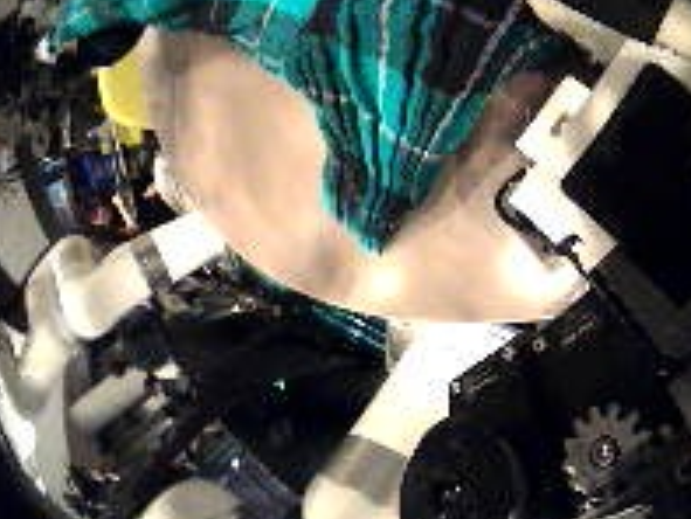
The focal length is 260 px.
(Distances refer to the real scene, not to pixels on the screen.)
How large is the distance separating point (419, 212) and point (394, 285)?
2.25 inches

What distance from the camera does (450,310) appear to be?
0.149 meters

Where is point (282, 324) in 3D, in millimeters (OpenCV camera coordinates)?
(-99, 101, 423)

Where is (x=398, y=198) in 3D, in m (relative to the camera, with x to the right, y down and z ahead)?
(0.024, -0.029, 0.121)

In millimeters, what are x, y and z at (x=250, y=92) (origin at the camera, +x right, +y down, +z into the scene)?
(-77, -117, 173)

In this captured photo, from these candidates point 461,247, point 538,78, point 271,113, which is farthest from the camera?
point 271,113

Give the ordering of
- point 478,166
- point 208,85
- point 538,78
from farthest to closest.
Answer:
point 208,85
point 478,166
point 538,78

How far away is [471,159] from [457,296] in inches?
3.05

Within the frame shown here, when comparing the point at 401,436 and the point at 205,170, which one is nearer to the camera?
the point at 401,436

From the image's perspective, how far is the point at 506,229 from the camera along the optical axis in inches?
4.02

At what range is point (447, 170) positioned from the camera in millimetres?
107

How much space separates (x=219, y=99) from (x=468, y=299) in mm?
255

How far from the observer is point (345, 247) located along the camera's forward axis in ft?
0.590

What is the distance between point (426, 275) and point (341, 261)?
2.57 inches

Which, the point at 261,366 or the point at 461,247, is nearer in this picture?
the point at 461,247

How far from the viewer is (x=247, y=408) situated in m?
0.348

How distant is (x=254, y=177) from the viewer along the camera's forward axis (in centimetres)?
21.6

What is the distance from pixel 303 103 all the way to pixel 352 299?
14.1cm

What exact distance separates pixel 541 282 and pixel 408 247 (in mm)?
72

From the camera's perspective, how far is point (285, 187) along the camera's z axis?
7.59 inches

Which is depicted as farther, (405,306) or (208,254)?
(208,254)

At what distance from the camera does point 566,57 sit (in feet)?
0.169

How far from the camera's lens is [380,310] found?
0.627 feet
